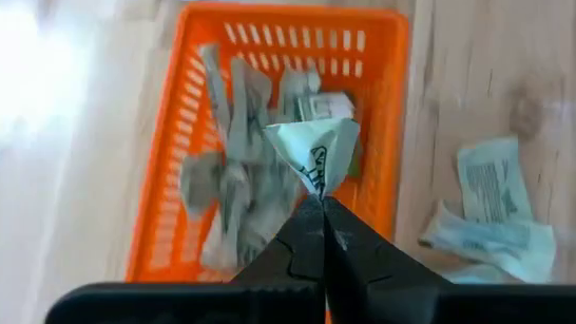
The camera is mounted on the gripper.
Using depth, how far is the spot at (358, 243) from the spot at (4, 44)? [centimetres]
31.4 cm
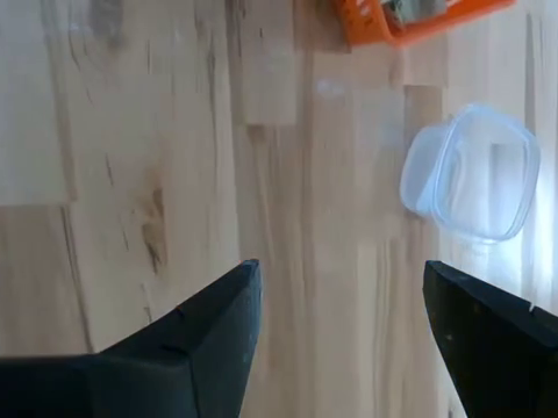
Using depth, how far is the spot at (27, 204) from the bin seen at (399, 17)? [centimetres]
25.6 cm
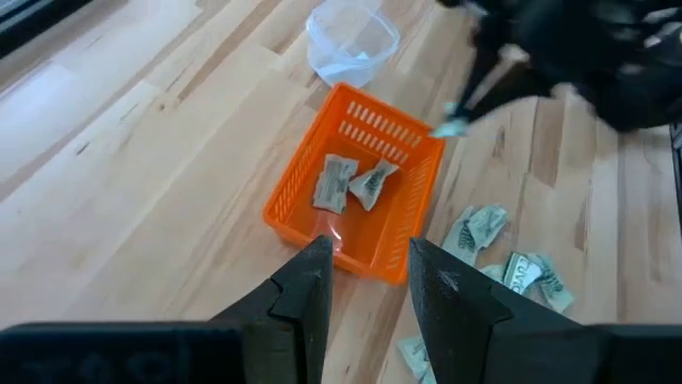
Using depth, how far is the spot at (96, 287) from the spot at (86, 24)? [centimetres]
25.7 cm
